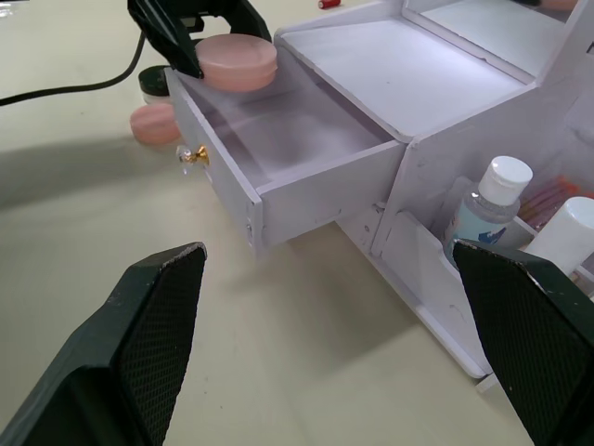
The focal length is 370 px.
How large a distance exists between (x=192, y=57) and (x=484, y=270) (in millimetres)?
210

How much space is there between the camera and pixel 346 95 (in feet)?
0.78

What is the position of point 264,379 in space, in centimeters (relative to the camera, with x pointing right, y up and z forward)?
(-2.3, -9.9, 22.9)

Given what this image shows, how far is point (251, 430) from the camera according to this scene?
20.9 centimetres

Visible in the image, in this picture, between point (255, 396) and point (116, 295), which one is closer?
point (116, 295)

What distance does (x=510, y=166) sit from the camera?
0.20m

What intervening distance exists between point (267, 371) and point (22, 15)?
2.203 ft

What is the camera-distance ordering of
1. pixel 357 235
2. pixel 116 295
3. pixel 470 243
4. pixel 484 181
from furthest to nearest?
pixel 357 235 > pixel 484 181 > pixel 470 243 > pixel 116 295

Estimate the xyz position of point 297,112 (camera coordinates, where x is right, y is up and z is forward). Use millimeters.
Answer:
(-2, 86, 287)

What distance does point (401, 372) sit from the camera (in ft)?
0.78

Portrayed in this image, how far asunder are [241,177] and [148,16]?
126mm

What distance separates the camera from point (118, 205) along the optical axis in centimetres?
31.6

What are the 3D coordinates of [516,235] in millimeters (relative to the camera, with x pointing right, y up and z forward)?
(129, -8, 216)

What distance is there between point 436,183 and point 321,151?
0.266 ft

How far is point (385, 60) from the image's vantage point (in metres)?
0.27

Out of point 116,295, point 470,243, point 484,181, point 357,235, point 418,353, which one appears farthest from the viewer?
point 357,235

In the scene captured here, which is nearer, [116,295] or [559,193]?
[116,295]

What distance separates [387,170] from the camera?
8.55 inches

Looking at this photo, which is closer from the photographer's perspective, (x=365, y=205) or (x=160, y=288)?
(x=160, y=288)

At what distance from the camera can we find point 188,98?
233mm

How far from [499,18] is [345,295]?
0.29 metres

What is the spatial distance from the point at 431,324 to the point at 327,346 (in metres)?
0.07

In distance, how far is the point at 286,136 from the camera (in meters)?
0.27
